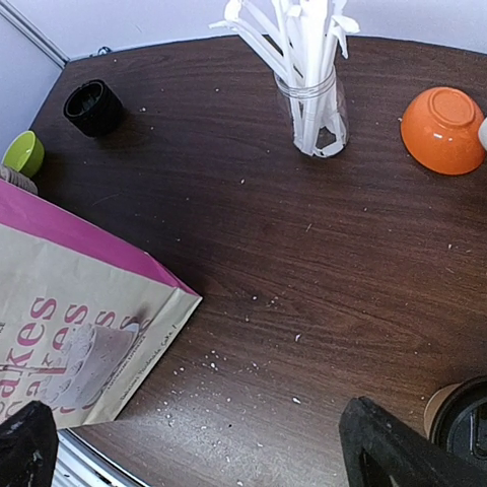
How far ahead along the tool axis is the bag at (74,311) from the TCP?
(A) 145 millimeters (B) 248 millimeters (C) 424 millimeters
A
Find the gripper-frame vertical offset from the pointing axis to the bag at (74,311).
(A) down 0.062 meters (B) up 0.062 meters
A
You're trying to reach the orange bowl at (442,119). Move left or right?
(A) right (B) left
A
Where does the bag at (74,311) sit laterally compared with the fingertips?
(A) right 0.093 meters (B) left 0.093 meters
B
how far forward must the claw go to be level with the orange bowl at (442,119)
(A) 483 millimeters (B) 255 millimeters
B
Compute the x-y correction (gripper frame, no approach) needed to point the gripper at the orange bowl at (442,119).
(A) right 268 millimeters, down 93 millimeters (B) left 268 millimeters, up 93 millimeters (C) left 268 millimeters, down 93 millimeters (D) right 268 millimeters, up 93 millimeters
D
